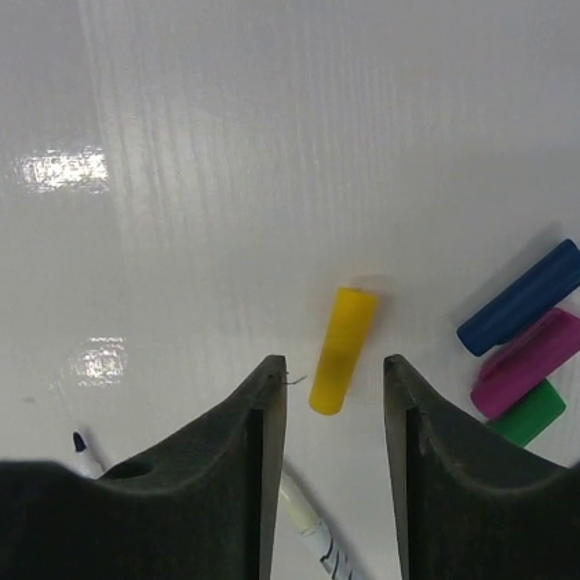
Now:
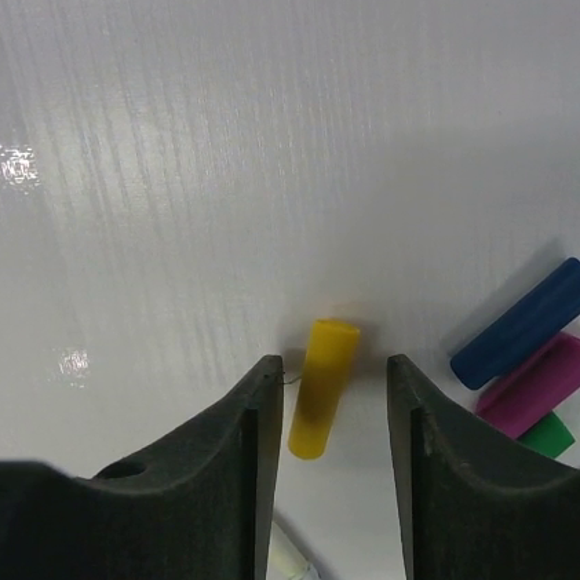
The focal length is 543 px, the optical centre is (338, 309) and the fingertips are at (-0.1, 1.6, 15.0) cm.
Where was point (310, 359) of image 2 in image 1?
[332, 321]
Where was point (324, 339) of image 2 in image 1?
[345, 304]
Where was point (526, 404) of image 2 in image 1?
[523, 372]
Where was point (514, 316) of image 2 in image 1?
[515, 290]
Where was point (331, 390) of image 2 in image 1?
[350, 350]
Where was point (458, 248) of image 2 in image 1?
[467, 230]
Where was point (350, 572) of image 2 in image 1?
[357, 530]
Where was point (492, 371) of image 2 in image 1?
[493, 340]
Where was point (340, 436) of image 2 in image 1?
[357, 393]
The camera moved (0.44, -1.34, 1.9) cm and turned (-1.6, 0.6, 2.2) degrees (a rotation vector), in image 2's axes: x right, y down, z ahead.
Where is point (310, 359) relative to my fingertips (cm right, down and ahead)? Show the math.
In image 1: (332, 321)
Lens distortion: small
With the camera's turn undone = (332, 321) rotated by (1.6, -0.6, -2.2) degrees = (326, 306)
Shift in y = 306 - 359 = -53 px
Pixels from centre = 306 - 309 = -3 px
Depth = (focal length * move down - pixels from centre * move ahead) / shift = (543 * (-1.34) - (-3) * 1.9) / (-53) = (-727.62 - (-5.7)) / (-53) = -721.92 / (-53) = 13.6 cm
Right of the camera = (x - centre x) * depth / focal length = (310 - 338) * 13.6 / 543 = -0.7 cm
Down from the camera = (y - centre y) * depth / focal length = (359 - 309) * 13.6 / 543 = 1.3 cm
Offset = (right, down, depth) - fingertips = (-0.7, 1.3, 13.6) - (-0.1, 1.6, 15.0) = (-0.6, -0.3, -1.4) cm
Between the fingers? maybe
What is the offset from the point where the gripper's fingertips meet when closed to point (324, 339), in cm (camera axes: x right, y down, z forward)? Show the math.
In image 1: (345, 304)
Lens distortion: small
With the camera's turn undone = (345, 304) rotated by (1.6, -0.6, -2.2) degrees = (339, 289)
Shift in y = 289 - 339 = -50 px
Pixels from centre = 289 - 309 = -20 px
Depth = (focal length * move down - pixels from centre * move ahead) / shift = (543 * (-1.34) - (-20) * 1.9) / (-50) = (-727.62 - (-38)) / (-50) = -689.62 / (-50) = 13.8 cm
Right of the camera = (x - centre x) * depth / focal length = (324 - 338) * 13.8 / 543 = -0.4 cm
Down from the camera = (y - centre y) * depth / focal length = (339 - 309) * 13.8 / 543 = 0.8 cm
Offset = (right, down, depth) - fingertips = (-0.4, 0.8, 13.8) - (-0.1, 1.6, 15.0) = (-0.3, -0.8, -1.2) cm
Between the fingers? maybe
